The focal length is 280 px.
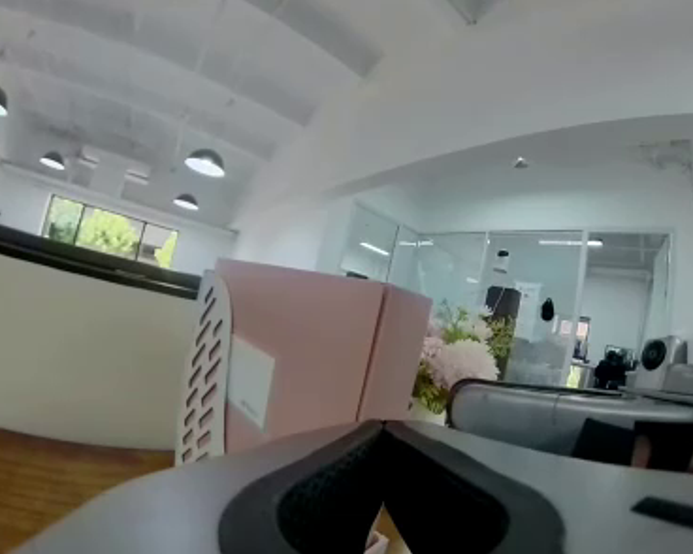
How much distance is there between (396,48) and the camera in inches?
100.39

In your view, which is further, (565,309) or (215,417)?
(565,309)

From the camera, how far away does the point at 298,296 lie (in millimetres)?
195

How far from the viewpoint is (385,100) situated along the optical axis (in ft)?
8.357

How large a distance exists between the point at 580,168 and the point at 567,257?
42.91 inches

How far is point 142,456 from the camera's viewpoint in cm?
36.4

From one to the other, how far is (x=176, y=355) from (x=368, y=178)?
2366 mm

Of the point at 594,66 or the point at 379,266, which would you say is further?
the point at 379,266

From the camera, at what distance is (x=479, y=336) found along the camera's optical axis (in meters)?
0.374

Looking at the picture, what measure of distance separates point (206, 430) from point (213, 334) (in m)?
0.098

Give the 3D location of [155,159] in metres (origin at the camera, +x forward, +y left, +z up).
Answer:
(5.192, 4.003, 2.413)

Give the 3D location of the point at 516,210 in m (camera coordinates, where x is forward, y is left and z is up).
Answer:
(3.165, -2.142, 0.866)

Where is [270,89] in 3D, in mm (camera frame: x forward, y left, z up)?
(3605, 1134, 2647)

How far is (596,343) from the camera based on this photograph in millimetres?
4015

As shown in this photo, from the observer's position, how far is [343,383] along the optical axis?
15.8 centimetres

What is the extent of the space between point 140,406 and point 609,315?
6.189 meters

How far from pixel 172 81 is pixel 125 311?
4.716m

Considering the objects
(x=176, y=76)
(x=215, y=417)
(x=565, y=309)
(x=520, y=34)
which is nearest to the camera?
(x=215, y=417)

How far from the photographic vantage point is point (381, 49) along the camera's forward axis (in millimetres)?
2641

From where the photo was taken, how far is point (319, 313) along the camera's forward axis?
180mm

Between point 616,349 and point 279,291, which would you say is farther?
point 616,349

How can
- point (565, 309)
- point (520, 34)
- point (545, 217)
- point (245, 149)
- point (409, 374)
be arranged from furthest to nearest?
point (245, 149) > point (545, 217) > point (565, 309) > point (520, 34) > point (409, 374)

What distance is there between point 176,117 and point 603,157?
6.088 meters
